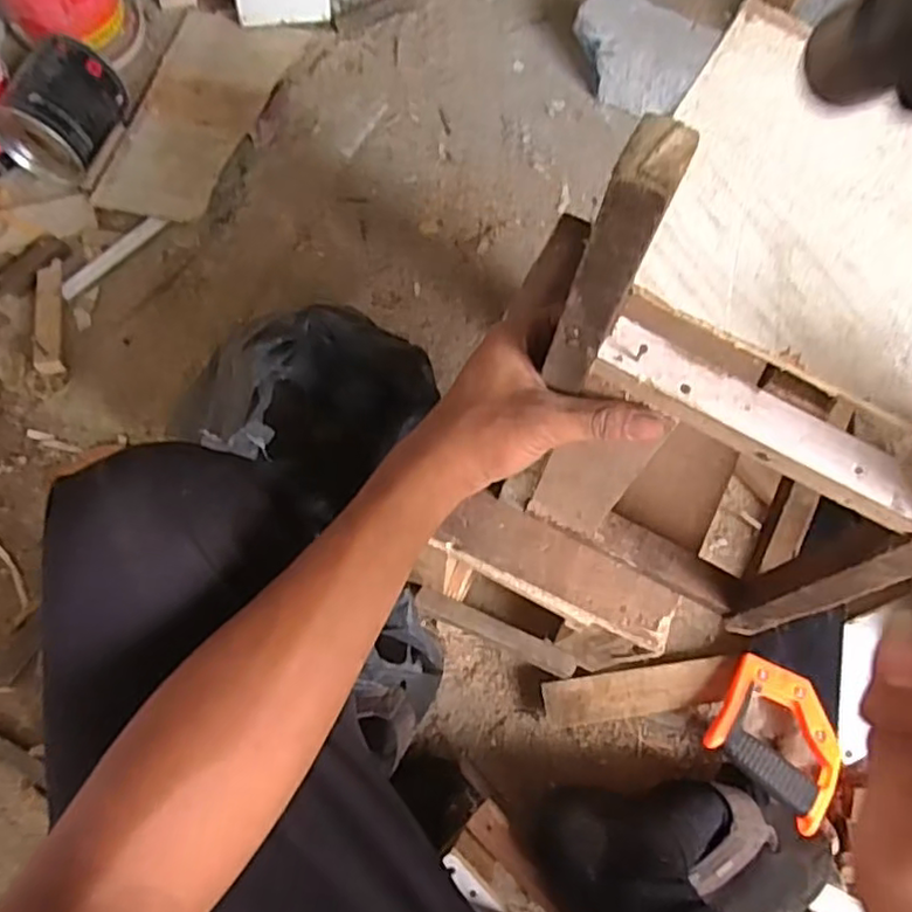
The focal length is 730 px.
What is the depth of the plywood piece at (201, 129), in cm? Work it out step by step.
Edge pixels: (91, 203), (313, 33)
Real span: about 35.8 cm
Apparent span = sqrt((313 - 91)^2 + (203 - 33)^2) = 280 px
Distance = focal length * real span / apparent span = 730 * 35.8 / 280 = 93.3 cm
